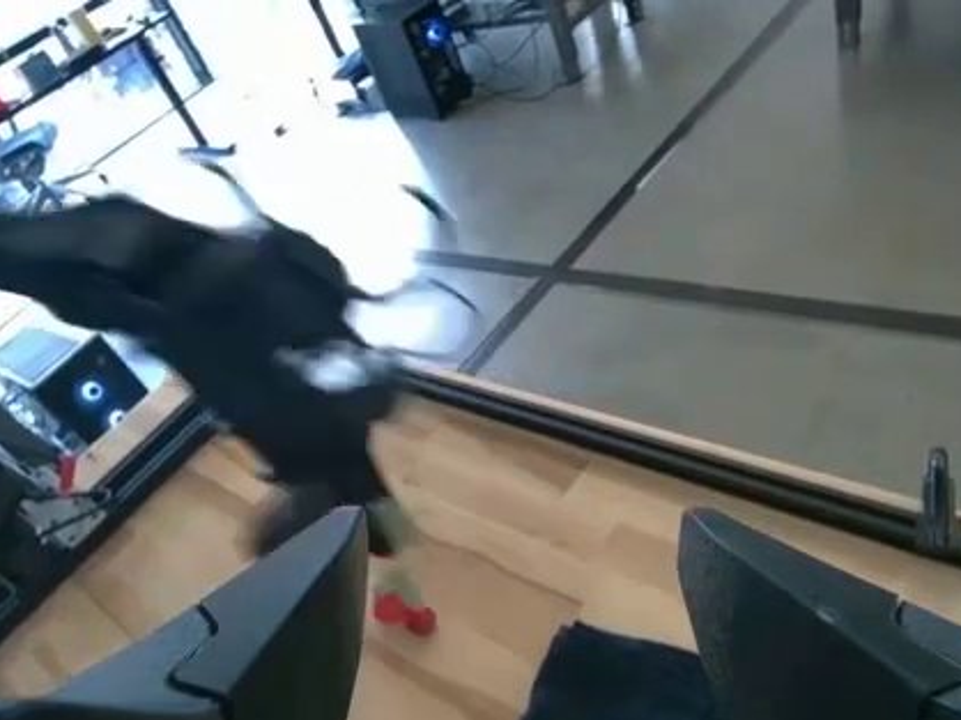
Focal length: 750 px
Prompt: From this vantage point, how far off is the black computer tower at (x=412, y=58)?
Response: Roughly 3.546 metres

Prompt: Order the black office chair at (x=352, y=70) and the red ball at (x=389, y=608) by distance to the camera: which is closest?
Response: The red ball

